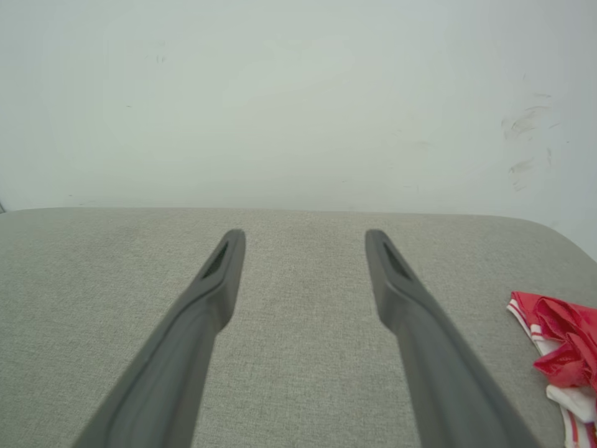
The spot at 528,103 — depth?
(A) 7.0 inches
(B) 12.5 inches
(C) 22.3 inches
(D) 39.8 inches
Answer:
(C)
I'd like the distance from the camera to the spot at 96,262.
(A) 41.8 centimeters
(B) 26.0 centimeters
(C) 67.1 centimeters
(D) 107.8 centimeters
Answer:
(A)
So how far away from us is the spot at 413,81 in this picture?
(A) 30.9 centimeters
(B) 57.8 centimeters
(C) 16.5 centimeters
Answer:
(B)
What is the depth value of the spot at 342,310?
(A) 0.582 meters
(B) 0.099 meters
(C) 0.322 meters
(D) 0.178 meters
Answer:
(C)
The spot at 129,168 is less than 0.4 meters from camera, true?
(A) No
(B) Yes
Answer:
(A)
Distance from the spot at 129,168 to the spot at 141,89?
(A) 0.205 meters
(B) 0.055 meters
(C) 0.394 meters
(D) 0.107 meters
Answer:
(A)
